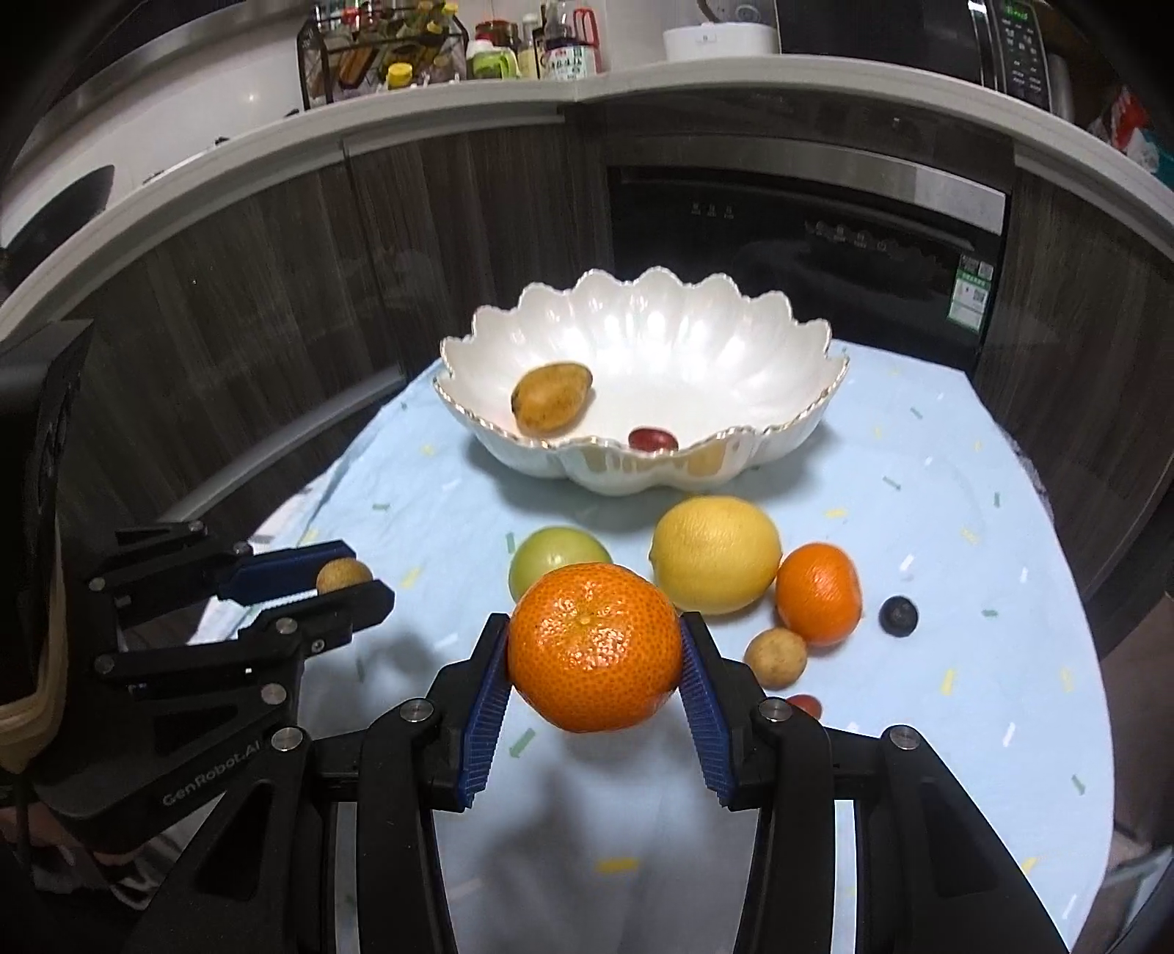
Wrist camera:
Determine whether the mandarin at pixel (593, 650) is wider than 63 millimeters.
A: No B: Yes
A
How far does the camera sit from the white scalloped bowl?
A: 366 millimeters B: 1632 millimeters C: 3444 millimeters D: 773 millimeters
A
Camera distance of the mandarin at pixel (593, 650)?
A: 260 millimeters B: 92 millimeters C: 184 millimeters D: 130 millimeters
B
